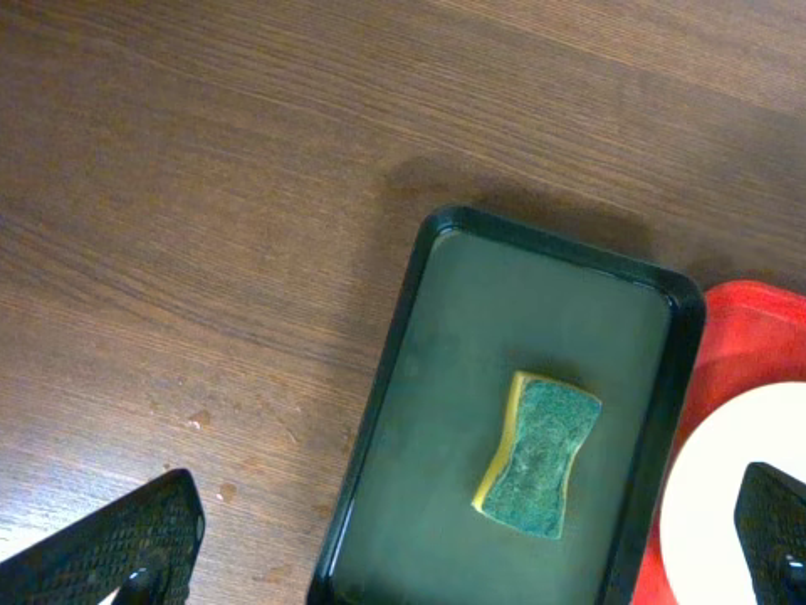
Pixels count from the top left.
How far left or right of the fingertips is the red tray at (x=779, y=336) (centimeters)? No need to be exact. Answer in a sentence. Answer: In the left-right direction, the red tray at (x=779, y=336) is displaced from the claw by 22 cm right.
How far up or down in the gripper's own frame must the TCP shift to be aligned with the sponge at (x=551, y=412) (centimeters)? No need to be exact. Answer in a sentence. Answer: For the arm to point straight at the sponge at (x=551, y=412), its up/down shift in the gripper frame is 14 cm down.
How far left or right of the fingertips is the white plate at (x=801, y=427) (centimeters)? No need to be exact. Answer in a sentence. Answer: In the left-right direction, the white plate at (x=801, y=427) is displaced from the claw by 23 cm right.
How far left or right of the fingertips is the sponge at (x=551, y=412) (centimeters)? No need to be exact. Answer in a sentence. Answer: In the left-right direction, the sponge at (x=551, y=412) is displaced from the claw by 5 cm right.
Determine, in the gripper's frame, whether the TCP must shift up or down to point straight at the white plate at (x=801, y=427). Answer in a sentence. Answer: For pointing at the white plate at (x=801, y=427), the required vertical shift in the gripper frame is down.
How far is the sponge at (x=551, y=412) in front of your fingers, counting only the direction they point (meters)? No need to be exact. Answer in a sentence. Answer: Moving straight along its axis, the tool tip reaches the level of the sponge at (x=551, y=412) after 0.21 m.
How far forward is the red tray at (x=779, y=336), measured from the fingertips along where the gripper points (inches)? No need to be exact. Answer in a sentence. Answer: Along the tool axis, the red tray at (x=779, y=336) sits beyond the tool tip by 10 in.
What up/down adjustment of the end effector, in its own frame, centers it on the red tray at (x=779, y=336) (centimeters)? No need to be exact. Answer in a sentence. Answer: The TCP, moving up or down in the gripper's own frame to center on the red tray at (x=779, y=336), needs to go 12 cm down.
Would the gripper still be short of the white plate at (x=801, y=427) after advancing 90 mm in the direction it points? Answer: yes
